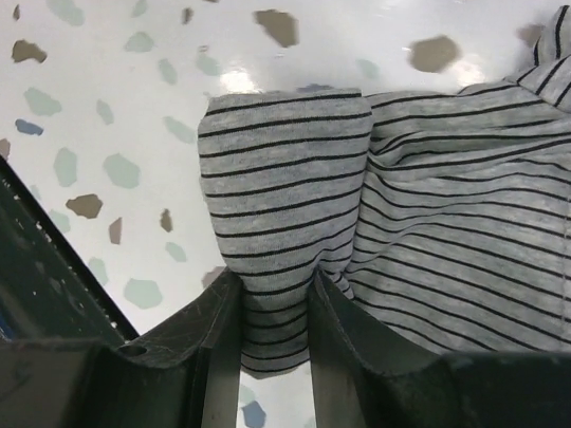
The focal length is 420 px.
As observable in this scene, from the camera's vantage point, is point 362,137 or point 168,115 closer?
point 362,137

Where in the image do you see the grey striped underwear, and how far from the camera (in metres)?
(281, 196), 0.120 metres

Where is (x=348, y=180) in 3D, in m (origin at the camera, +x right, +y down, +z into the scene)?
(0.019, -0.010, 0.129)

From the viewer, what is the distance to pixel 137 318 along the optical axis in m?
0.200

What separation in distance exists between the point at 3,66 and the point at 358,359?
0.213 m

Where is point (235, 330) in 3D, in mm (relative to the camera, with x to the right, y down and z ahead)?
(-13, 30, 106)

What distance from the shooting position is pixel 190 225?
0.599 ft

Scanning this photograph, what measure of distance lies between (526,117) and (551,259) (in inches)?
1.86

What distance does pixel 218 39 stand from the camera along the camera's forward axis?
163 mm

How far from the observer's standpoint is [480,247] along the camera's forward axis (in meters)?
0.144

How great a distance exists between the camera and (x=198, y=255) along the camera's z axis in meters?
0.184

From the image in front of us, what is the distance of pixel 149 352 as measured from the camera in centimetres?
7.1

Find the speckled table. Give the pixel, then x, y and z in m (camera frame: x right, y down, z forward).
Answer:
(91, 91), at (-0.086, -0.054, 0.182)

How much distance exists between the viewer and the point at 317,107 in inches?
4.64

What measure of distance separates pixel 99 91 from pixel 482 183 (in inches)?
6.29

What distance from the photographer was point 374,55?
0.150m

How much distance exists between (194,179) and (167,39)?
5.7 centimetres

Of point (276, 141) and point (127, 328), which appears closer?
point (276, 141)

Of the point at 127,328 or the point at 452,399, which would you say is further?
the point at 127,328
